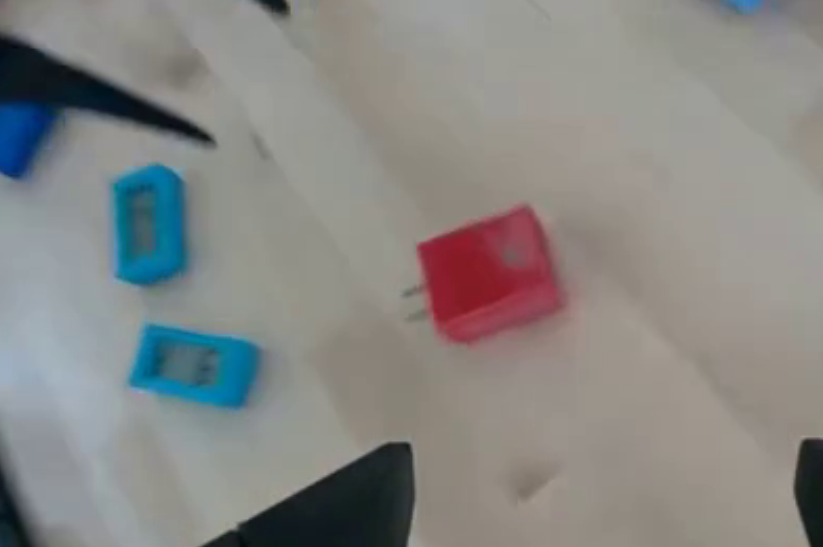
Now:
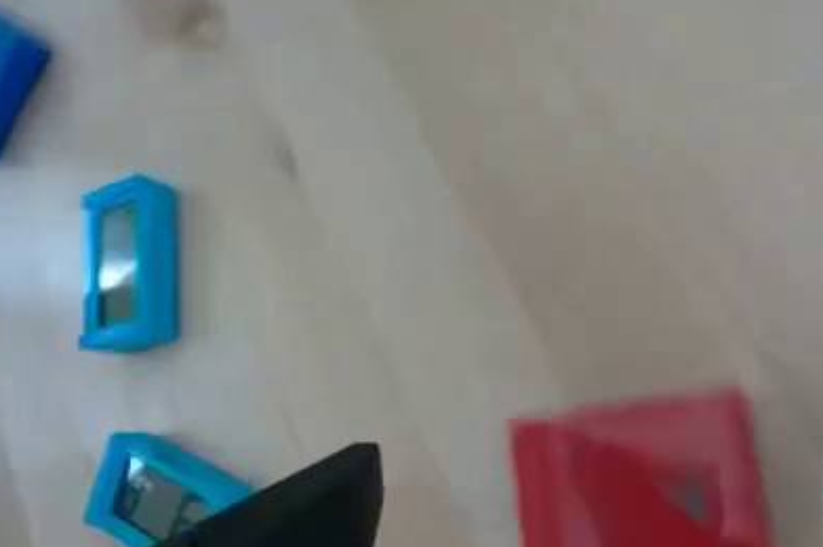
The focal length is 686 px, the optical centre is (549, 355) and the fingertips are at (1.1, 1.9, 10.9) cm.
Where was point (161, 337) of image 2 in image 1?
[175, 265]
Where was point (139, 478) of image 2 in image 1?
[169, 349]
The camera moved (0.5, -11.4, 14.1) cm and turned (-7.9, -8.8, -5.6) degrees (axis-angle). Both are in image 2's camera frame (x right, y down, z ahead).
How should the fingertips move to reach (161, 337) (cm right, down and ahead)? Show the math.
Match in image 1: (175, 265)
Lens distortion: small
Without the rotation = (175, 265) rotated by (7.9, 8.8, 5.6) degrees = (307, 146)
Parallax in y = 146 − 337 = -191 px
Pixels from centre = 146 − 355 = -209 px
Depth = (focal length × move down − pixels from centre × move ahead) / parallax = (686 × (-11.4) − (-209) × 14.1) / (-191) = (-7820.4 − (-2946.9)) / (-191) = -4873.5 / (-191) = 25.5 cm
Right of the camera ≈ -14.6 cm
Down from the camera ≈ -0.7 cm
From the fingertips = (right, down, depth) − fingertips = (-14.6, -0.7, 25.5) − (1.1, 1.9, 10.9) = (-15.7, -2.6, 14.6) cm
Would closing now pinch that exact spot? no
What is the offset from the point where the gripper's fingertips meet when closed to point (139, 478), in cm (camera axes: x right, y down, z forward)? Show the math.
Match in image 1: (169, 349)
Lens distortion: small
Without the rotation = (169, 349) rotated by (7.9, 8.8, 5.6) degrees = (299, 227)
Parallax in y = 227 − 478 = -251 px
Pixels from centre = 227 − 355 = -128 px
Depth = (focal length × move down − pixels from centre × move ahead) / parallax = (686 × (-11.4) − (-128) × 14.1) / (-251) = (-7820.4 − (-1804.8)) / (-251) = -6015.6 / (-251) = 24.0 cm
Right of the camera ≈ -14.5 cm
Down from the camera ≈ 4.3 cm
From the fingertips = (right, down, depth) − fingertips = (-14.5, 4.3, 24.0) − (1.1, 1.9, 10.9) = (-15.6, 2.4, 13.1) cm
Would closing now pinch that exact spot? no
